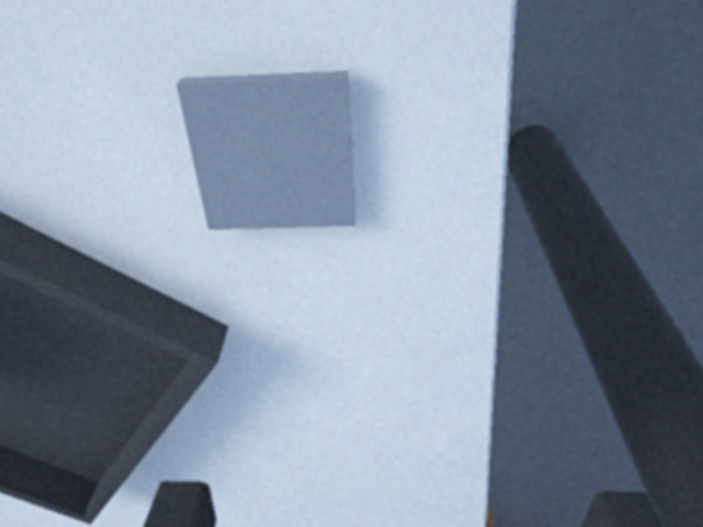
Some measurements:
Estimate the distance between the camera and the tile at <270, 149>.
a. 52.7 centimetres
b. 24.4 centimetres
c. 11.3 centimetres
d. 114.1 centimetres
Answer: b
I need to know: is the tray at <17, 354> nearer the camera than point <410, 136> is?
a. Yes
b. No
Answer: b
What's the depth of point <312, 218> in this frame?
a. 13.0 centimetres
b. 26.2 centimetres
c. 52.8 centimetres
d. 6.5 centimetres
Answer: b
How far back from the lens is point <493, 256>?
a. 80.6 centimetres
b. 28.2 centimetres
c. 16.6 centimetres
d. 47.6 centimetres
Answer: b
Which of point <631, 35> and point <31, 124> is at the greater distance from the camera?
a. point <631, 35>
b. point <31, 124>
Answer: a
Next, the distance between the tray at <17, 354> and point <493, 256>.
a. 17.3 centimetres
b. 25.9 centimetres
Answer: b
